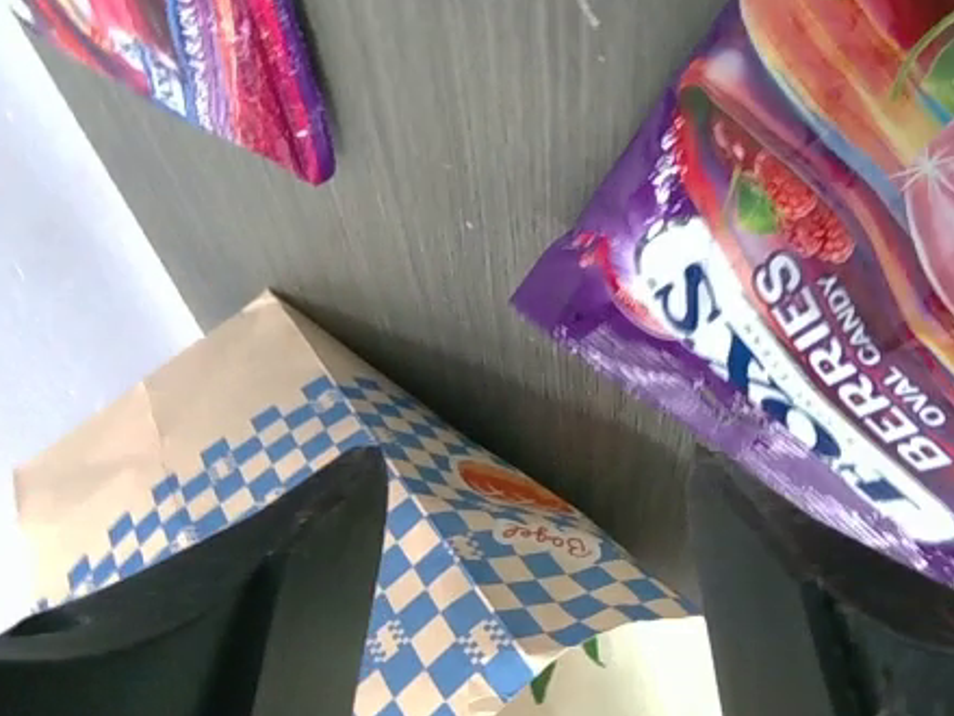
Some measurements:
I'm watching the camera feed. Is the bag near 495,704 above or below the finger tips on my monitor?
below
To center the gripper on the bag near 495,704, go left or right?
left
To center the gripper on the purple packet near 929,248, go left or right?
right
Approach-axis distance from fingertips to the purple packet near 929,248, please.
20 millimetres
